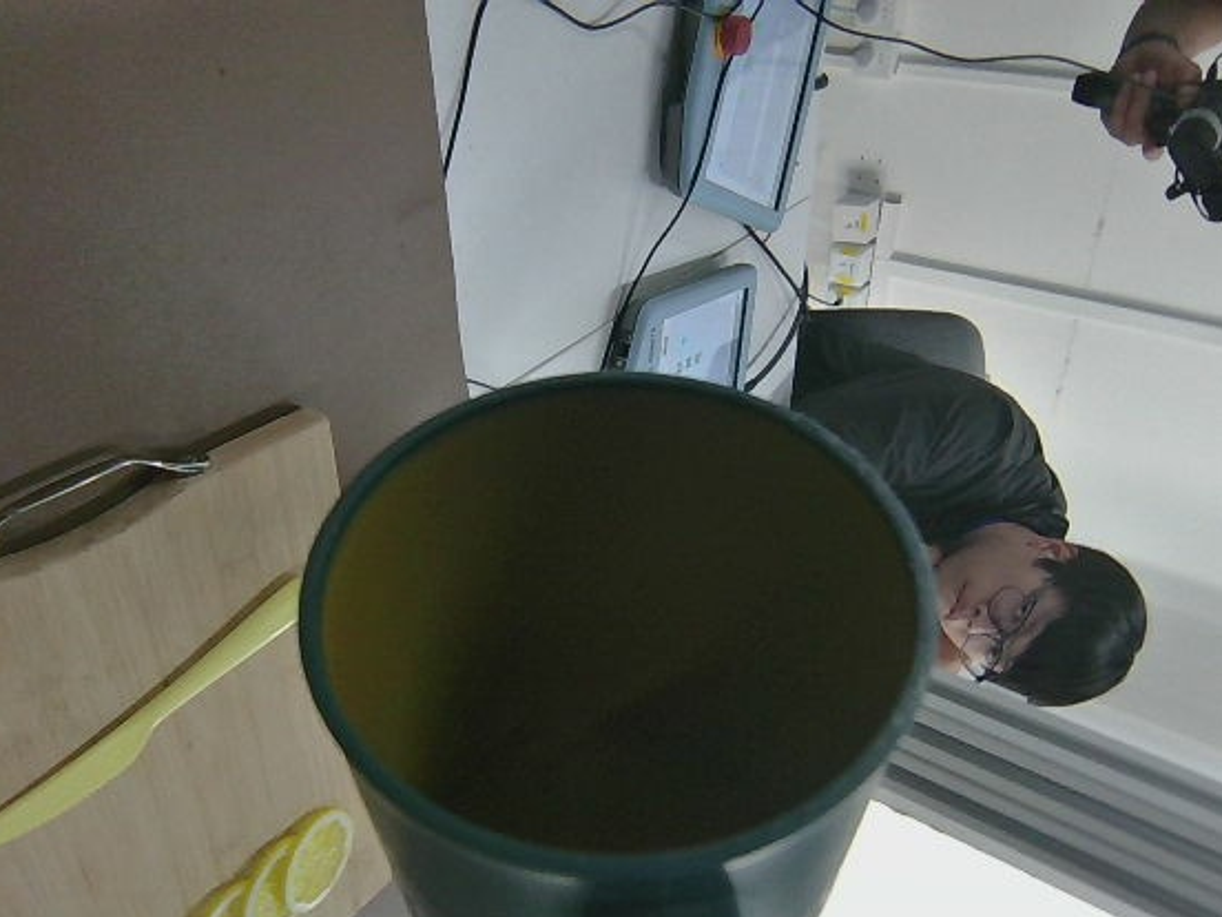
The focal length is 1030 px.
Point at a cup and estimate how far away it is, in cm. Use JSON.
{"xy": [523, 676], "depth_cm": 18.2}
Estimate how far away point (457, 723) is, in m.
0.179
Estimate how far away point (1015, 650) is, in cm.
124.2
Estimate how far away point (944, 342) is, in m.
1.464
